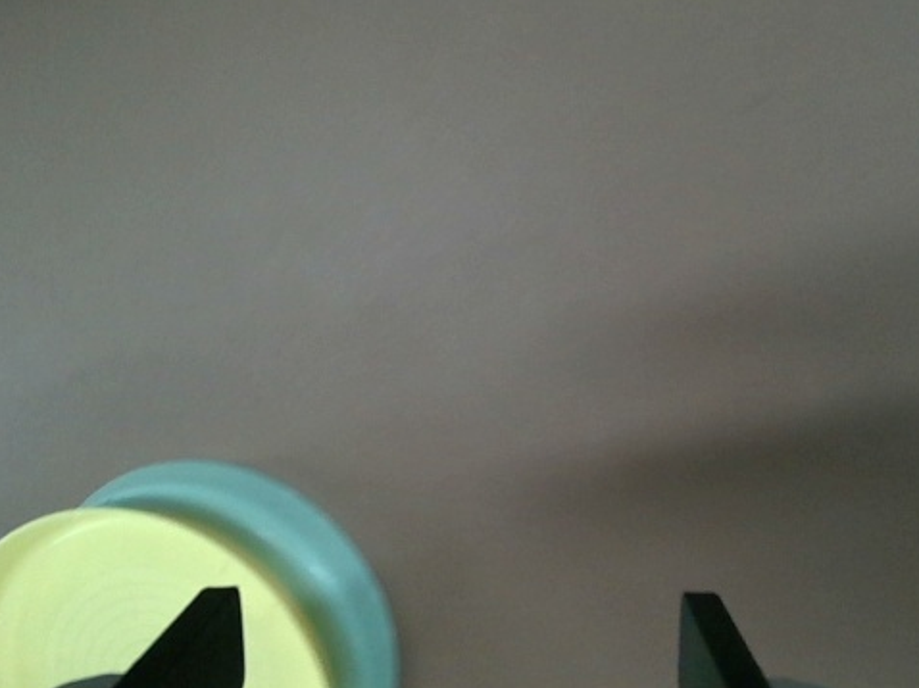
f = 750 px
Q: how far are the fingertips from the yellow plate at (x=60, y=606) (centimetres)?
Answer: Estimated at 24.8 cm.
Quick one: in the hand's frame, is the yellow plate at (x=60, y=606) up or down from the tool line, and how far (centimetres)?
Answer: The gripper should go 7.3 cm down.
